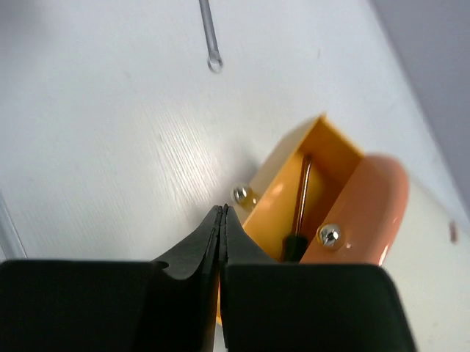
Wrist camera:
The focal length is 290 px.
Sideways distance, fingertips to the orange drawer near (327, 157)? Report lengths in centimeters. right by 11.2
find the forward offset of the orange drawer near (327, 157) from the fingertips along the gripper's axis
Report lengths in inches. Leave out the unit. 6.0
